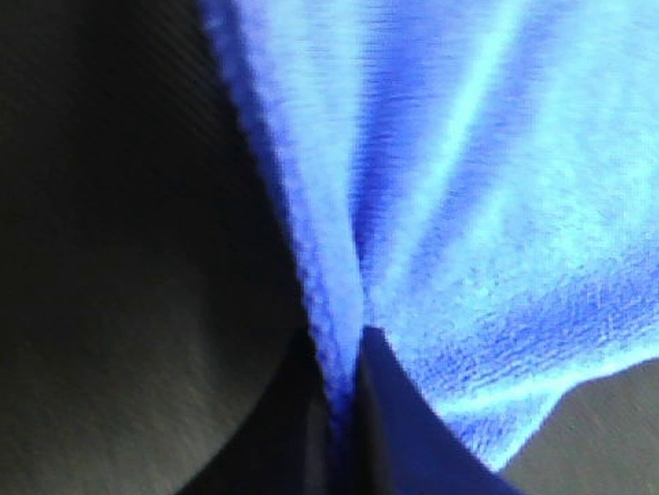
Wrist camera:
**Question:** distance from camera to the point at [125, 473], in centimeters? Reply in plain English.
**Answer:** From the viewpoint of this photo, the point at [125, 473] is 13.7 centimeters away.

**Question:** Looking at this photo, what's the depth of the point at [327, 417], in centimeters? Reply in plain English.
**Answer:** In this image, the depth of the point at [327, 417] is roughly 9.7 centimeters.

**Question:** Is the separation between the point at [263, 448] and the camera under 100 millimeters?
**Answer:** Yes.

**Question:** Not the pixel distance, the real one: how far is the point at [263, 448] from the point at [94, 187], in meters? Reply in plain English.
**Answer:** Measured in 3D, the distance from the point at [263, 448] to the point at [94, 187] is 0.056 meters.

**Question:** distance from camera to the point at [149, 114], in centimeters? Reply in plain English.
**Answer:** The point at [149, 114] is at a depth of 11.2 centimeters.

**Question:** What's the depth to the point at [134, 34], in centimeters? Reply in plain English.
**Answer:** The camera sees the point at [134, 34] at a depth of 10.6 centimeters.

